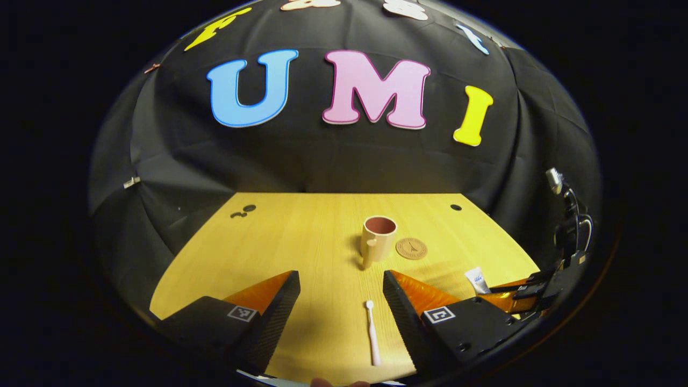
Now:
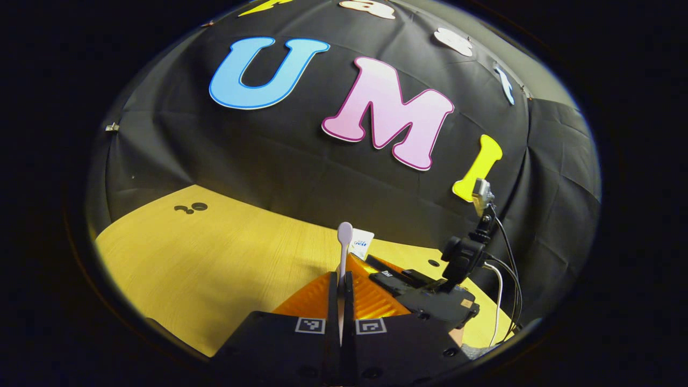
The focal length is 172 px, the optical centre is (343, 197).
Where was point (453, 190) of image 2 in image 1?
[455, 138]
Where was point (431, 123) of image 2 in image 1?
[413, 88]
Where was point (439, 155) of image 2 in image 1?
[430, 112]
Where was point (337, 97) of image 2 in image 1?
[325, 91]
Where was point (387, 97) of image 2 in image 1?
[366, 79]
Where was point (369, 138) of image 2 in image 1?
[364, 116]
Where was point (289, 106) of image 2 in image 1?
[289, 110]
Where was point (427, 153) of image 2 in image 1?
[418, 114]
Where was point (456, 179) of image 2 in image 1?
[454, 128]
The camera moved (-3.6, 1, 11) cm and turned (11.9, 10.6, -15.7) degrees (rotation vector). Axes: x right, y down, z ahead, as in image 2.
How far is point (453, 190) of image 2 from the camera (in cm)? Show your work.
In image 1: (455, 138)
Lens distortion: too large to triangulate
Estimated depth ≈ 53.0 cm
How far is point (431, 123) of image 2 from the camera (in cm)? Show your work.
In image 1: (413, 88)
Lens distortion: too large to triangulate
Estimated depth ≈ 42.6 cm
